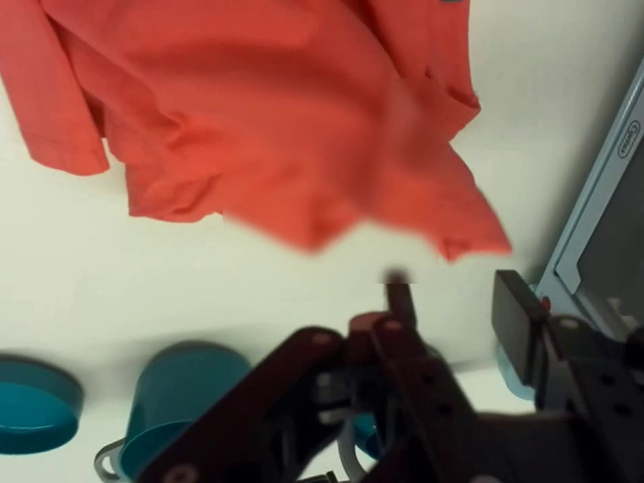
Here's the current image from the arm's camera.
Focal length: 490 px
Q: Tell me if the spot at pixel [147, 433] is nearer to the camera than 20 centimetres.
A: no
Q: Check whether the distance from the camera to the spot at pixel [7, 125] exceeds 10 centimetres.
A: yes
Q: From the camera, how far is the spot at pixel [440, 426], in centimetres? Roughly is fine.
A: about 8 centimetres
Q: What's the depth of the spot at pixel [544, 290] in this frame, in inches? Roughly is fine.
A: about 17 inches
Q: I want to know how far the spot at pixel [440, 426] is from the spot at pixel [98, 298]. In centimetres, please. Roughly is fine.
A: about 38 centimetres
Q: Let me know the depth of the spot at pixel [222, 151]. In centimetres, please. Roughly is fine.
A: about 30 centimetres
